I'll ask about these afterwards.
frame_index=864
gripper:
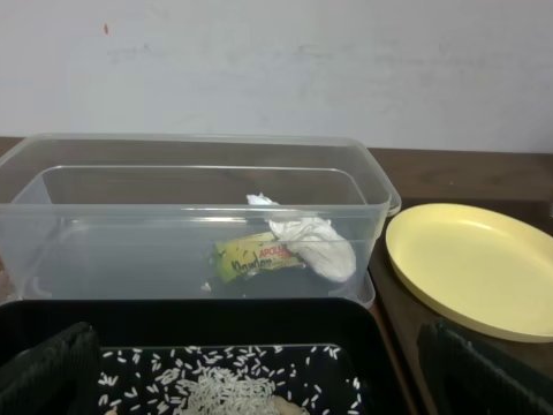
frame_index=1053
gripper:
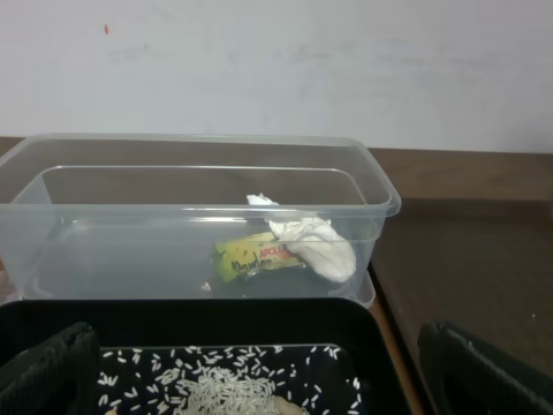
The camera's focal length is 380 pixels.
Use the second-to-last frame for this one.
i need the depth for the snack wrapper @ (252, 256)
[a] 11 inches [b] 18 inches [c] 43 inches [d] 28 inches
a
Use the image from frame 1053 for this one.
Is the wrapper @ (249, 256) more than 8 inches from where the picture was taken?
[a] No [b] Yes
b
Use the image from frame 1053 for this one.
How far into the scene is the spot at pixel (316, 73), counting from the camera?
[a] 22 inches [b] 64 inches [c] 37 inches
a
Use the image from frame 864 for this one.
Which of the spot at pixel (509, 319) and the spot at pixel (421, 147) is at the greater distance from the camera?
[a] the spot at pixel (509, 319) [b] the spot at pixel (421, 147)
b
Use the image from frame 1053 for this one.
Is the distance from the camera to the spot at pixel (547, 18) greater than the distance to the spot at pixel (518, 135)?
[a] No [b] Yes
a
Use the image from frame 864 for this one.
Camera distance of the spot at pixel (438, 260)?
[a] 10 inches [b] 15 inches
b
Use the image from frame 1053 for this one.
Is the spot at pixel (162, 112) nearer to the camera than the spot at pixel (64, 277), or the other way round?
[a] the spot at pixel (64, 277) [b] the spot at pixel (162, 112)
a
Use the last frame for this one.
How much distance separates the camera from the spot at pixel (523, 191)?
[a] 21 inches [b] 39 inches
a
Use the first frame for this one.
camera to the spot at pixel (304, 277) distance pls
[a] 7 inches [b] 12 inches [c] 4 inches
b
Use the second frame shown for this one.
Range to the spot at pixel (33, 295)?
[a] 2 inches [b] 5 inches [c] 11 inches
c
